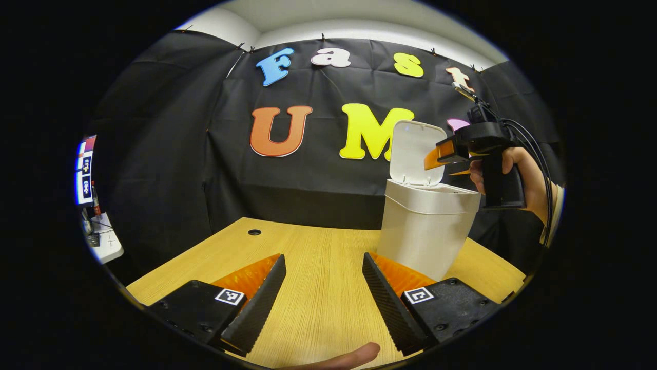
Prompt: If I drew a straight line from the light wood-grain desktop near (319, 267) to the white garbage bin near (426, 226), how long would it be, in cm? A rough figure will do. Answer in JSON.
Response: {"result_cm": 28}

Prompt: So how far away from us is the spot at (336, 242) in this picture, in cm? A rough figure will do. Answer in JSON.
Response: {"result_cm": 52}

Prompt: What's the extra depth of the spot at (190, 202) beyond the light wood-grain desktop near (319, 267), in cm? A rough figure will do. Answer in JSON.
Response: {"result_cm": 17}

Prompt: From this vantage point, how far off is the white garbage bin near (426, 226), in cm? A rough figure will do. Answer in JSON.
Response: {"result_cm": 24}

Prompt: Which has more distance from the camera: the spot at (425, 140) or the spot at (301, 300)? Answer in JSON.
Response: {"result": "spot at (425, 140)"}

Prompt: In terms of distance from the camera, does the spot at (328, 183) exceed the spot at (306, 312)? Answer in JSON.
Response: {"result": true}

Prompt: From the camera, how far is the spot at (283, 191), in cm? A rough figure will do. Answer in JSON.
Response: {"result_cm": 65}

